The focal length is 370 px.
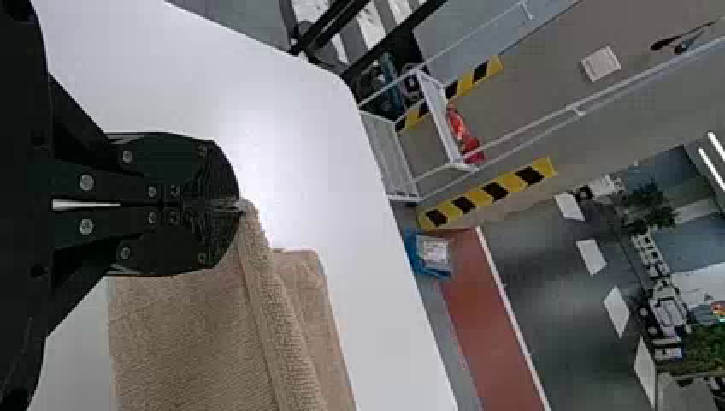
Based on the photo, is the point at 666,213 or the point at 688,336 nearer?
the point at 688,336

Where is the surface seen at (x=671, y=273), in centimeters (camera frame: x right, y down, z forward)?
(930.5, 208.9, 1105.4)

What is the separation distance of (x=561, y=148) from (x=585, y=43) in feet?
1.62

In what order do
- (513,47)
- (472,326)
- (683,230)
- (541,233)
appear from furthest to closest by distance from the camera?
(683,230), (541,233), (472,326), (513,47)

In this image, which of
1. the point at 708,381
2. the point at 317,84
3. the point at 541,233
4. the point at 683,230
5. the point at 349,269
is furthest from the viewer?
the point at 683,230

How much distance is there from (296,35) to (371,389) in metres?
2.02

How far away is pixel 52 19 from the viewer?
0.28 m

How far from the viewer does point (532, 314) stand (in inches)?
125.91

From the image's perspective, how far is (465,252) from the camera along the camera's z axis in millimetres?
2682

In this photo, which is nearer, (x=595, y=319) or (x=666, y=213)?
(x=595, y=319)

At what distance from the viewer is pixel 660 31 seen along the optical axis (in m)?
1.54

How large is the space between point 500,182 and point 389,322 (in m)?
1.68

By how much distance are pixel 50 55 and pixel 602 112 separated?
1.92 m

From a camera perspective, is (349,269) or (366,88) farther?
(366,88)

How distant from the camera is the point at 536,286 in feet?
11.62

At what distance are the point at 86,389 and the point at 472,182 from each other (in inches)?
77.40

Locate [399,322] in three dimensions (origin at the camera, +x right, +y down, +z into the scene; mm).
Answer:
(43, 140, 436)

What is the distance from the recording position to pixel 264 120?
40.7 centimetres

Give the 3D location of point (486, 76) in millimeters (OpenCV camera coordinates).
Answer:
(674, -695, 2009)

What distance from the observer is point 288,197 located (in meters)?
0.39

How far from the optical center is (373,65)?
2496mm

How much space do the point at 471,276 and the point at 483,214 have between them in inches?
19.93

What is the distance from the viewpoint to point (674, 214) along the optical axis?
10.97 meters
